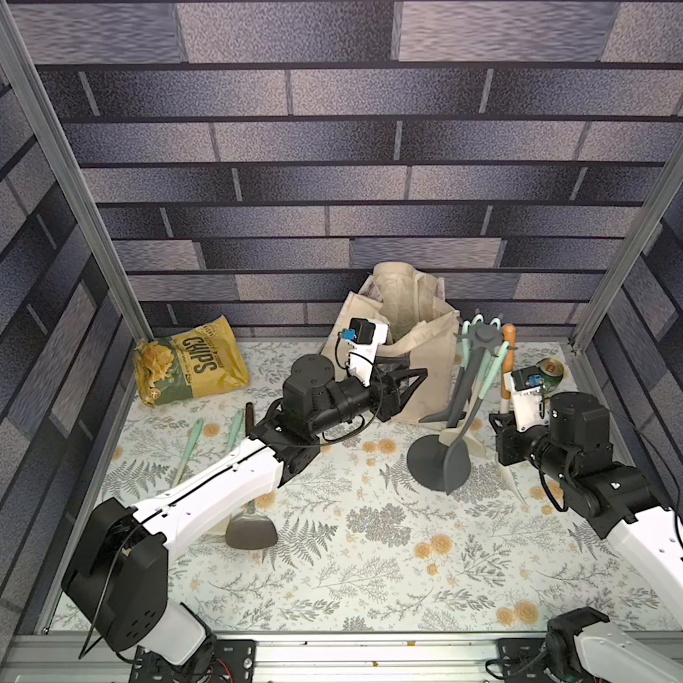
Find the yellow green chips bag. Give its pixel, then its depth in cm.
(208, 358), 109.7 cm
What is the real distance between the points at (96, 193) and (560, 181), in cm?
96.5
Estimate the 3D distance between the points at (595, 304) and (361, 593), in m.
0.897
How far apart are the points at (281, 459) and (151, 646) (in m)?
0.271
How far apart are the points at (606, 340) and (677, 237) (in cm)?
31.2
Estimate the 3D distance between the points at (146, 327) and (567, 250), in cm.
108.8
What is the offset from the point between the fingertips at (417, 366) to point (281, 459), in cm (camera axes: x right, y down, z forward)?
-19.6, 12.2, -14.2
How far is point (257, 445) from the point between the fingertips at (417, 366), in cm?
28.5
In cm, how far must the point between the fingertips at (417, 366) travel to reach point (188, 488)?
38.6
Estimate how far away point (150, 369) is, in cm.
105.3
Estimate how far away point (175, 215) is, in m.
0.994
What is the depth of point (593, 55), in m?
0.773
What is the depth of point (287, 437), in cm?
60.8
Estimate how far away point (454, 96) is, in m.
0.826
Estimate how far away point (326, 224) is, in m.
1.017
